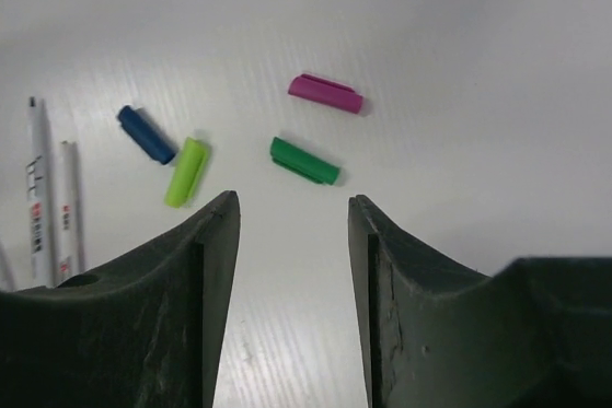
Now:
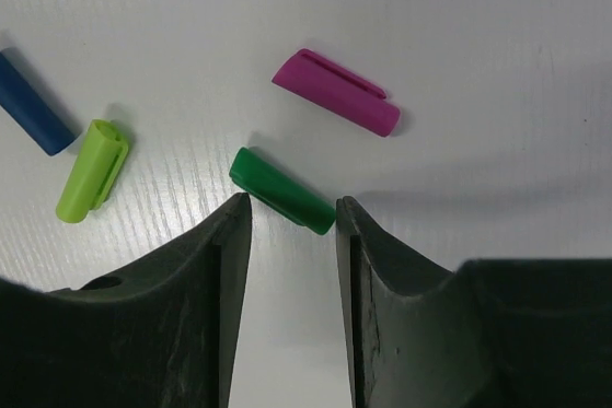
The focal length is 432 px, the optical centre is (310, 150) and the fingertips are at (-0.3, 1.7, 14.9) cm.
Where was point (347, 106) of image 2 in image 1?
[332, 98]
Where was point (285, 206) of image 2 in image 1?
[305, 169]
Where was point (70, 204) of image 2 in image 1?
[173, 194]
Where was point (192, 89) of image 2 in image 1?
[243, 110]
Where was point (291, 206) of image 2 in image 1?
[310, 169]
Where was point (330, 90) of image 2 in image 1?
[320, 91]
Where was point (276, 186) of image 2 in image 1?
[298, 158]
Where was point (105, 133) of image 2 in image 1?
[195, 143]
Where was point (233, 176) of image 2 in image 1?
[272, 156]
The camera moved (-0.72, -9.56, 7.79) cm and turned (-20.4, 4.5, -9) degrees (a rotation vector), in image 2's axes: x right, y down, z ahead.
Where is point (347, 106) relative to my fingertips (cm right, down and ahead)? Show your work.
Match in image 1: (332, 98)
Lens distortion: small
With the camera's turn undone = (332, 98) rotated by (20.4, -4.5, 9) degrees = (320, -70)
Shift in y = -70 - 106 = -176 px
Pixels from centre = -70 - 150 = -220 px
Depth = (focal length * move down - pixels from centre * move ahead) / shift = (432 * (-9.56) - (-220) * 7.79) / (-176) = (-4129.92 - (-1713.8)) / (-176) = -2416.12 / (-176) = 13.7 cm
Right of the camera = (x - centre x) * depth / focal length = (347 - 310) * 13.7 / 432 = 1.2 cm
Down from the camera = (y - centre y) * depth / focal length = (106 - 150) * 13.7 / 432 = -1.4 cm
From the fingertips = (right, down, depth) - fingertips = (1.2, -1.4, 13.7) - (-0.3, 1.7, 14.9) = (1.5, -3.1, -1.2) cm
Between the fingers? no
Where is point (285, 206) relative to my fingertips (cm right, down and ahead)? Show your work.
Match in image 1: (305, 169)
Lens distortion: small
With the camera's turn undone = (305, 169) rotated by (20.4, -4.5, 9) degrees = (279, 7)
Shift in y = 7 - 206 = -199 px
Pixels from centre = 7 - 150 = -143 px
Depth = (focal length * move down - pixels from centre * move ahead) / shift = (432 * (-9.56) - (-143) * 7.79) / (-199) = (-4129.92 - (-1113.97)) / (-199) = -3015.95 / (-199) = 15.2 cm
Right of the camera = (x - centre x) * depth / focal length = (285 - 310) * 15.2 / 432 = -0.9 cm
Down from the camera = (y - centre y) * depth / focal length = (206 - 150) * 15.2 / 432 = 2.0 cm
From the fingertips = (right, down, depth) - fingertips = (-0.9, 2.0, 15.2) - (-0.3, 1.7, 14.9) = (-0.6, 0.3, 0.3) cm
Between the fingers? yes
